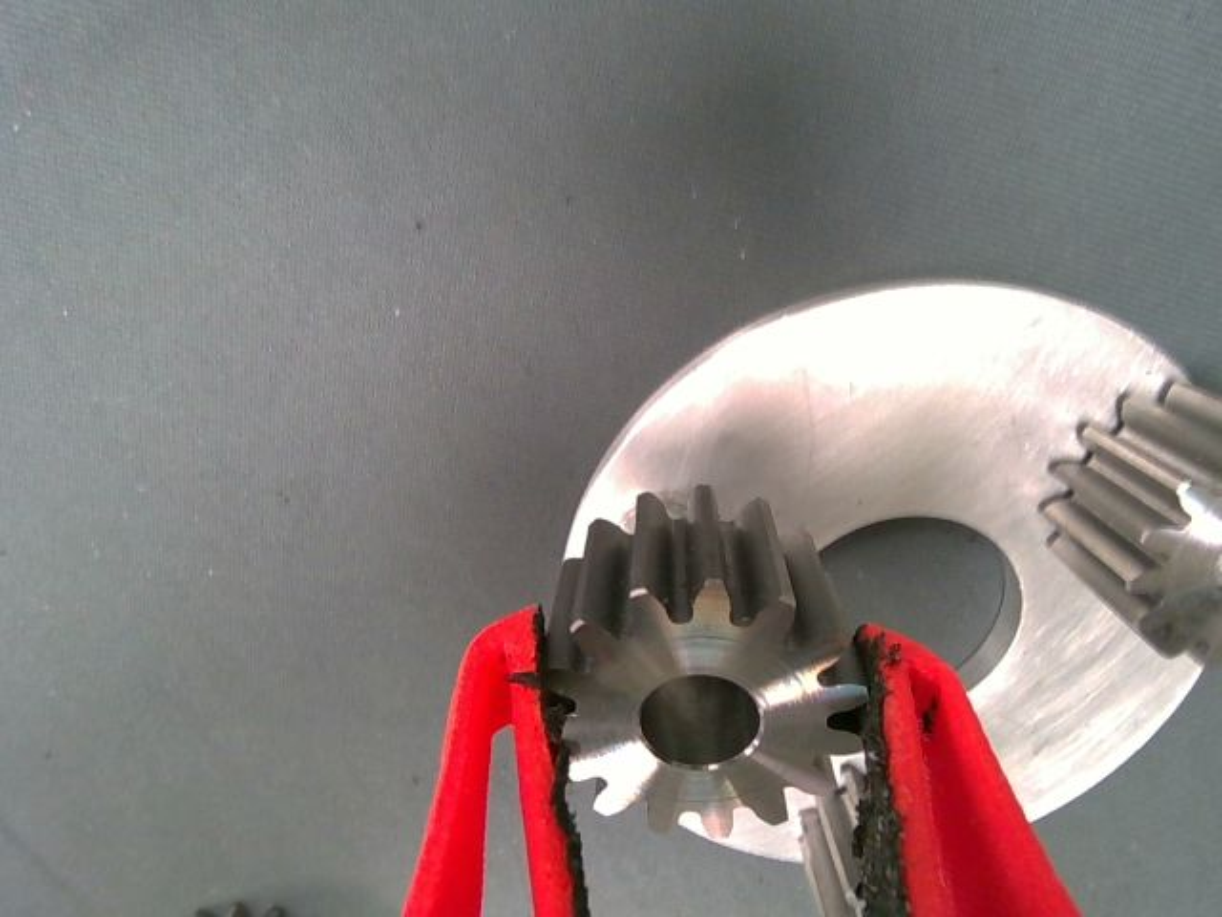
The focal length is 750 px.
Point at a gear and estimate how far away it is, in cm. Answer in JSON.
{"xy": [697, 639], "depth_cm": 8.4}
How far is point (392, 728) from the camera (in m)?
0.173
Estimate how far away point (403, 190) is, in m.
0.125
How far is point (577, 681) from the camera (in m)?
0.087
